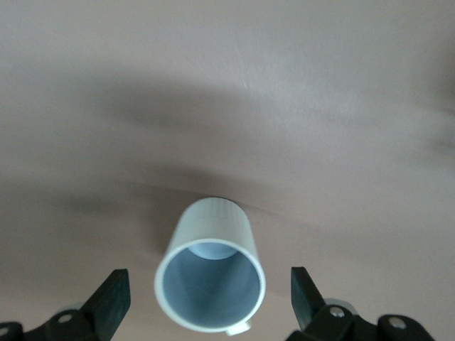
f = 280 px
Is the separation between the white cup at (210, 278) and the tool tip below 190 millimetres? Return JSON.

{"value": true}

